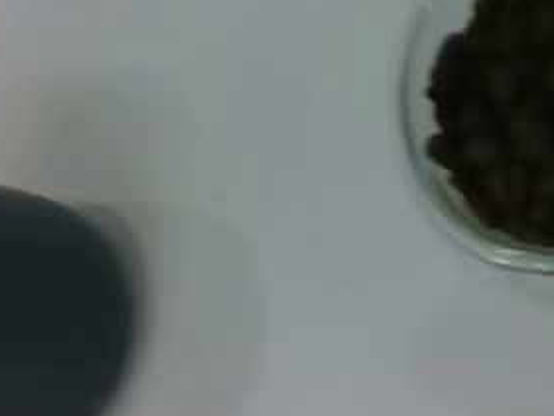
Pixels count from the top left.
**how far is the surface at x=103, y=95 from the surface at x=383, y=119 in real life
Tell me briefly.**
The Euclidean distance from the surface at x=383, y=119 to the surface at x=103, y=95 measures 13 centimeters.

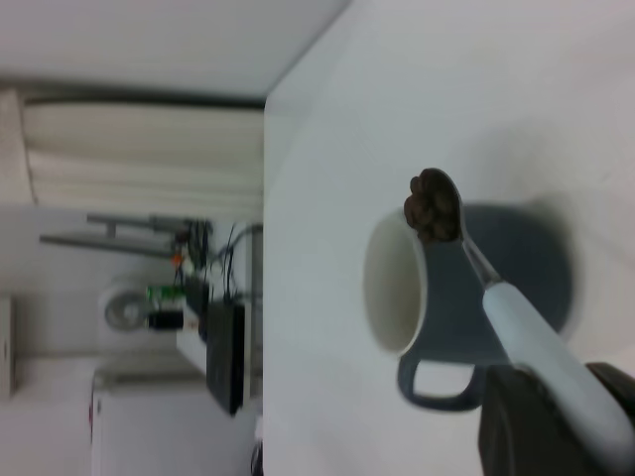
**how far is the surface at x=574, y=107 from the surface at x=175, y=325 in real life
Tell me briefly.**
The Euclidean distance from the surface at x=175, y=325 to the surface at x=574, y=107 measures 209 centimeters.

